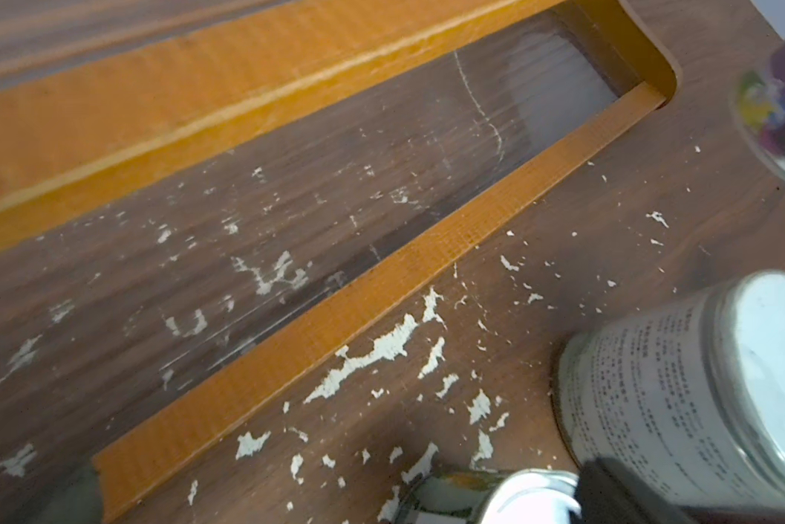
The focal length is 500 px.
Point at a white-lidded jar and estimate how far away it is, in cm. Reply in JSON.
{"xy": [730, 390], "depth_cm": 18.3}
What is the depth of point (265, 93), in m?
0.085
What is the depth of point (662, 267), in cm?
32.7
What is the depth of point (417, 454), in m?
0.228
